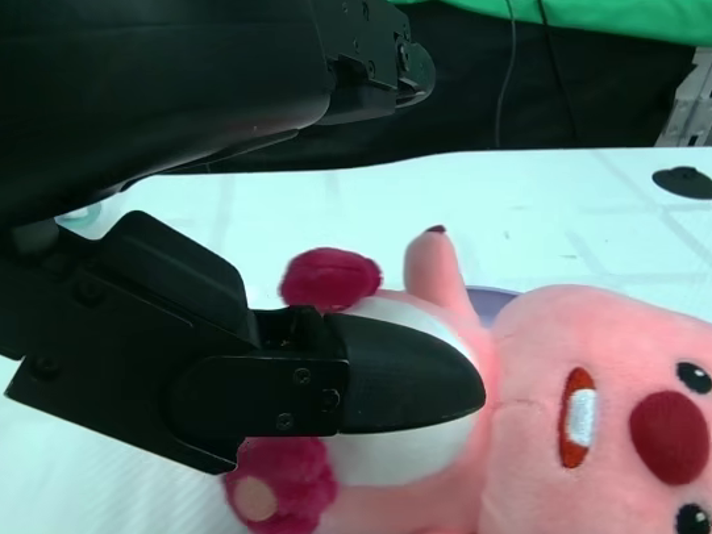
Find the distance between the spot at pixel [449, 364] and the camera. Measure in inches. 4.7 inches.
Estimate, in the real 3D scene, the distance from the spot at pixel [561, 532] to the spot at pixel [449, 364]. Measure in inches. 2.0 inches.
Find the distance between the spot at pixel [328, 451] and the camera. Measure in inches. 5.0 inches.
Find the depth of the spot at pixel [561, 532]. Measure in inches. 5.0 inches.
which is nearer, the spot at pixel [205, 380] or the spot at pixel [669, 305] The spot at pixel [205, 380].
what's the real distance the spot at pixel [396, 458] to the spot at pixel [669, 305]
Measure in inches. 12.2 inches.
